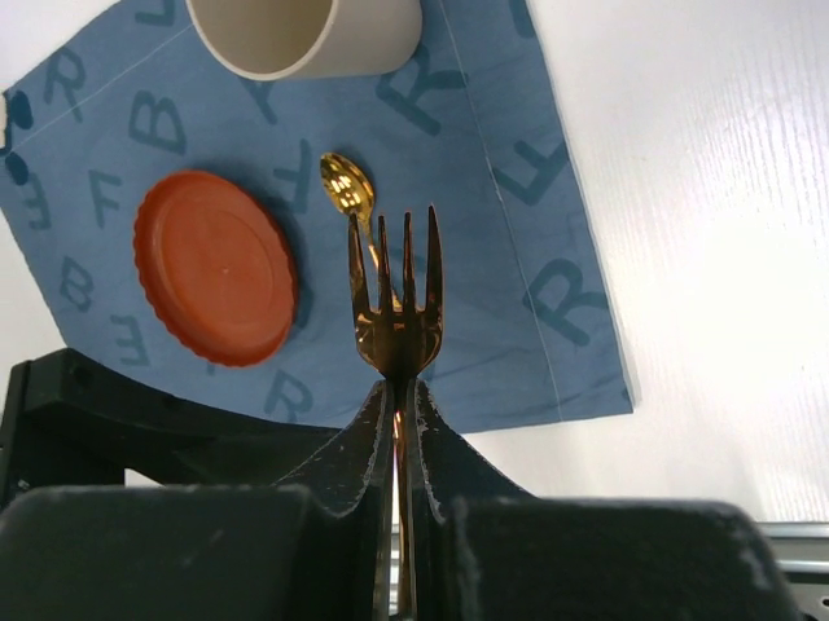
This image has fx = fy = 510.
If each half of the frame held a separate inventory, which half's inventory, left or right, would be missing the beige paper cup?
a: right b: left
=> a
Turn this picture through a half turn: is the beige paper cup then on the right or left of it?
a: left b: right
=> b
